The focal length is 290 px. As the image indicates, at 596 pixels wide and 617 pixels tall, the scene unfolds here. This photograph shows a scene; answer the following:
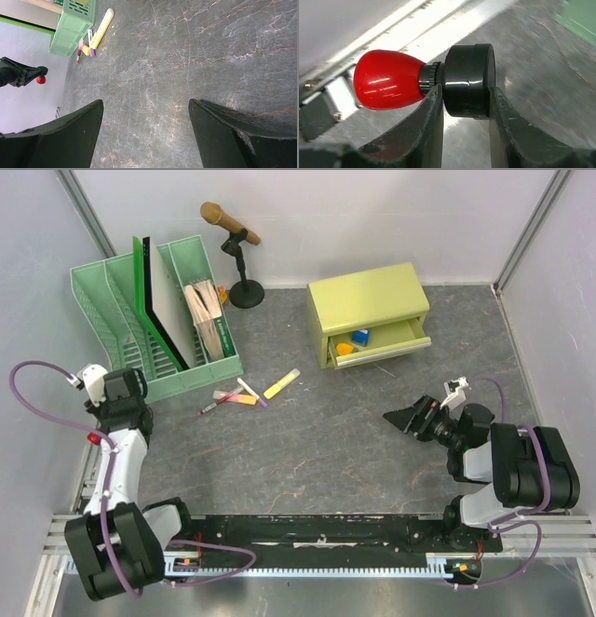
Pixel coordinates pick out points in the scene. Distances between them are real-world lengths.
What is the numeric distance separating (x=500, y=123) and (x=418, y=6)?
0.240 m

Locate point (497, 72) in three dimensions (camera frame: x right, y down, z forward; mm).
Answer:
(46, -10, 254)

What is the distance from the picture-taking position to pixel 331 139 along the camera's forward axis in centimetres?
29.0

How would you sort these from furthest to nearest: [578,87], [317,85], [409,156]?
[317,85], [578,87], [409,156]

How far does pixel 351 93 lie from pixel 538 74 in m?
0.189

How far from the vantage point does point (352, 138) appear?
0.284 m

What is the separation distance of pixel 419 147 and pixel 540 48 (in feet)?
0.646

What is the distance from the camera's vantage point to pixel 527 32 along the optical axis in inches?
9.80

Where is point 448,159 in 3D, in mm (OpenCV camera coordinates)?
(1, 67, 262)

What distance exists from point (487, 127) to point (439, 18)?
117mm

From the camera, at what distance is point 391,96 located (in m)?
0.160

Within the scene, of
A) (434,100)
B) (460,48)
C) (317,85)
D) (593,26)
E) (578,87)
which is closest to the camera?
(434,100)

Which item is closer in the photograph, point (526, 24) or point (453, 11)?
point (526, 24)

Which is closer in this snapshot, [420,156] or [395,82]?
[420,156]

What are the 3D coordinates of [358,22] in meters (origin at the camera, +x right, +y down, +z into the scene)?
(-0.096, -0.067, 0.314)

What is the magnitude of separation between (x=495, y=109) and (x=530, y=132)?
2.5 centimetres

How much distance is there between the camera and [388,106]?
16.5 cm

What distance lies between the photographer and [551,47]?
24.4cm

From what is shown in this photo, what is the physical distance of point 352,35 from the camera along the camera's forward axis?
0.332 meters

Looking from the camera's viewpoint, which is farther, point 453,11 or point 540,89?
point 453,11

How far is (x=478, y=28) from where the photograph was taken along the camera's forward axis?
0.854 ft

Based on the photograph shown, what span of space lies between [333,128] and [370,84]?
15.5 centimetres

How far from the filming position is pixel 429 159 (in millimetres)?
86
